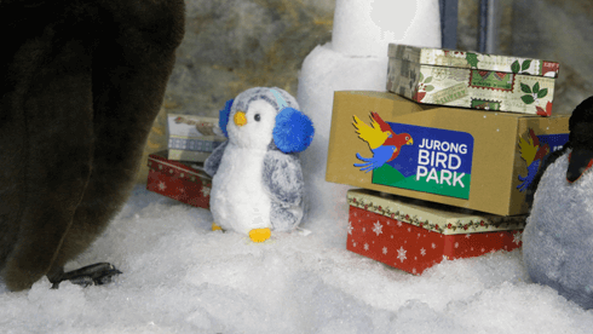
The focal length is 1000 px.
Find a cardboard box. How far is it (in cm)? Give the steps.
Position in the image: (442, 150)
Edge pixels: (330, 140), (560, 145)
Size in pixels = √((560 − 330)² + (145 − 140)²) = 230 px
Real size ≈ 42.7 cm
Depth = focal length × real size / size in pixels = 1000 × 42.7 / 230 = 185.7 cm
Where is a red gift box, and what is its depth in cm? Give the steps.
Position in the image: (424, 231)
Edge pixels: (347, 226), (520, 239)
Size in pixels = √((520 − 347)² + (239 − 226)²) = 173 px
Real size ≈ 32.5 cm
Depth = focal length × real size / size in pixels = 1000 × 32.5 / 173 = 187.9 cm
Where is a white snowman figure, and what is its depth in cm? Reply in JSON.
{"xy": [367, 27], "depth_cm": 215.1}
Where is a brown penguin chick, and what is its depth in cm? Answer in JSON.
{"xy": [56, 97], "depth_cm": 163.7}
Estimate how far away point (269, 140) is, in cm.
204.3
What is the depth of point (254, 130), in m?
2.039
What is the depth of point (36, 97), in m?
1.646
